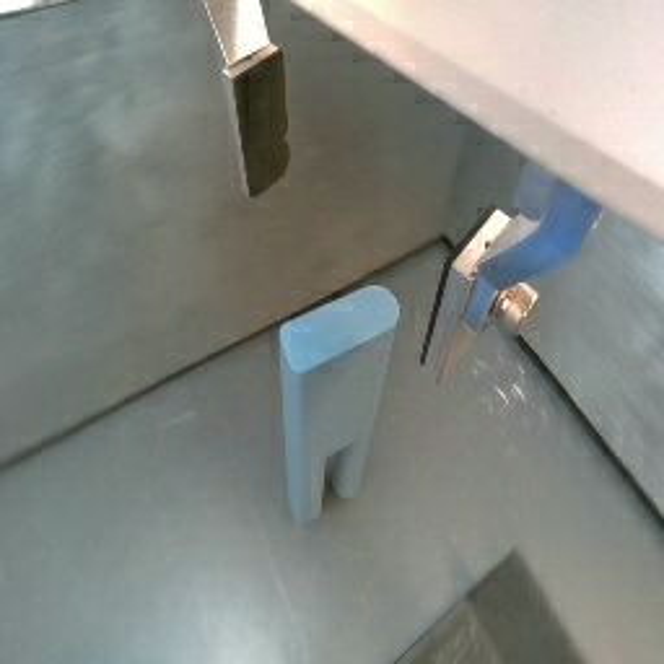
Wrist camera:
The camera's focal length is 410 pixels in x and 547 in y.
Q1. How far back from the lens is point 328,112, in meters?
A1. 0.345

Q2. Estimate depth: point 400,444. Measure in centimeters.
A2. 31.1

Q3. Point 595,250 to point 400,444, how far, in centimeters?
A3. 20.0

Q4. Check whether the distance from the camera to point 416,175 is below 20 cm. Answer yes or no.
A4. No

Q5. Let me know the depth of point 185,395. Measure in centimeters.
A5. 32.2

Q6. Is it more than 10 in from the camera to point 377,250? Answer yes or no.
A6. Yes

